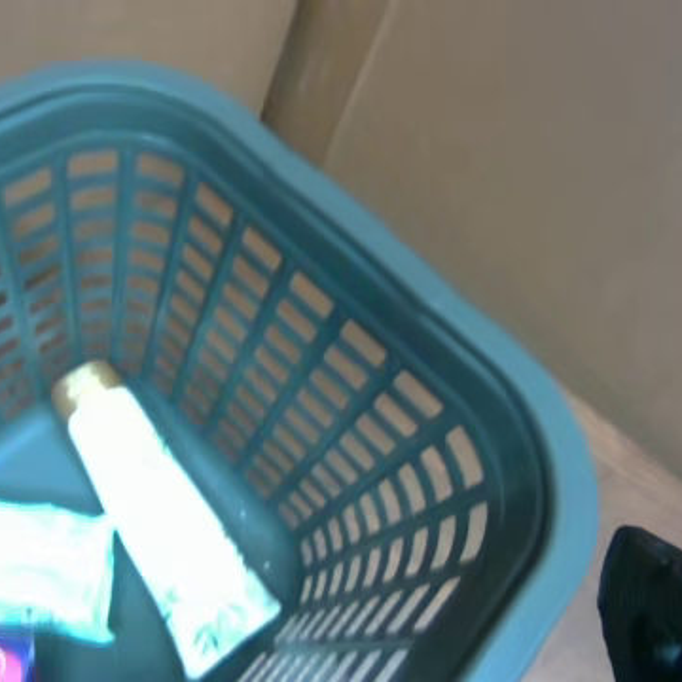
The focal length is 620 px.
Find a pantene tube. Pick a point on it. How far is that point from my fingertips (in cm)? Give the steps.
Where the fingertips would meet: pixel (259, 560), depth ~ 9.5 cm
Pantene tube: pixel (215, 599), depth ~ 39.3 cm
Ahead = object depth - fingertip depth = 39.3 - 9.5 = 29.8 cm
Right of the fingertips ~ -3.1 cm
Down from the fingertips ~ 13.0 cm
Straight-line distance = sqrt(ahead**2 + right**2 + down**2) = sqrt(29.8**2 + (-3.1)**2 + 13.0**2) = 32.7 cm
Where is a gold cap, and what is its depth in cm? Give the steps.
Position in the image: (93, 377)
Opposite edges: (53, 405), (111, 368)
Apparent span = sqrt((111 - 53)**2 + (405 - 368)**2) = 69 px
Actual span ~ 4.7 cm
Distance from the camera = focal length * actual span / apparent span = 620 * 4.7 / 69 = 42.2 cm
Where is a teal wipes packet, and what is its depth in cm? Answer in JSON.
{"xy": [29, 548], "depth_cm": 38.5}
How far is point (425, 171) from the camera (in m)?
0.617
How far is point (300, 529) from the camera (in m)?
0.420
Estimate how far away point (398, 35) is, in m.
0.558
